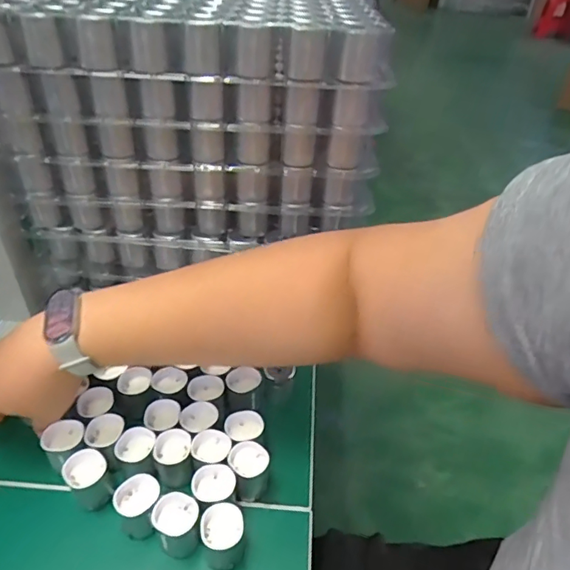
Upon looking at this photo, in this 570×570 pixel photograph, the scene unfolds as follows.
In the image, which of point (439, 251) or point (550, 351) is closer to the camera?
point (550, 351)

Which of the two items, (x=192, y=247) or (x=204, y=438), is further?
(x=192, y=247)

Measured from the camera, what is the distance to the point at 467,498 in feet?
3.706

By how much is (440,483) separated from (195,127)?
114.1cm

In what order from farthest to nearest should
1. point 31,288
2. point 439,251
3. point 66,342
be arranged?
point 31,288 > point 66,342 > point 439,251

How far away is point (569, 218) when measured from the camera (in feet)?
0.603

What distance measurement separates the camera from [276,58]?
0.365 metres

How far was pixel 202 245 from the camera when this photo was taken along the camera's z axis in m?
0.454

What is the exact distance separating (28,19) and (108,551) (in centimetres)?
38.5

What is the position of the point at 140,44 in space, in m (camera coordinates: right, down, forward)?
(-0.107, -0.178, 0.359)

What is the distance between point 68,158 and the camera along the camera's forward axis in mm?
421

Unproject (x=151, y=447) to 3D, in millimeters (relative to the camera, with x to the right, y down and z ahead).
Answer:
(-105, 128, 380)

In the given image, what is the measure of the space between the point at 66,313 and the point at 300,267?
0.525ft

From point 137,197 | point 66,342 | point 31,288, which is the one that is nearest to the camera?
point 66,342

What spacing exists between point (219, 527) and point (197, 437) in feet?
0.237

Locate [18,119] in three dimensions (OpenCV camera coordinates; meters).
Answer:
(-0.223, -0.139, 0.405)

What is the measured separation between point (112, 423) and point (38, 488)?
71 millimetres

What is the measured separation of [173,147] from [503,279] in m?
0.299

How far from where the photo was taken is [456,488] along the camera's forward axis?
1.140 m

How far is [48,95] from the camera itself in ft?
1.298

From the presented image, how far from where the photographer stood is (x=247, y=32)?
34.8 cm

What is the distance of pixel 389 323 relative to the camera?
29.8 cm

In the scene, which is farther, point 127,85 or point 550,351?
point 127,85
